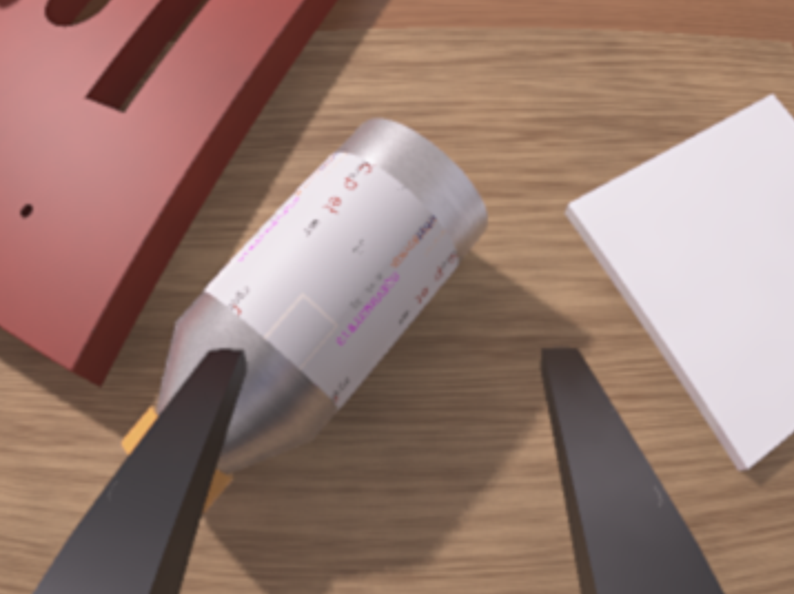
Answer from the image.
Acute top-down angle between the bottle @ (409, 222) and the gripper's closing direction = 52 deg
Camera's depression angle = 70 deg
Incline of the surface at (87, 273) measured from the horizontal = 0 deg
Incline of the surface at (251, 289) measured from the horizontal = 15 deg
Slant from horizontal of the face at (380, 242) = 26 deg
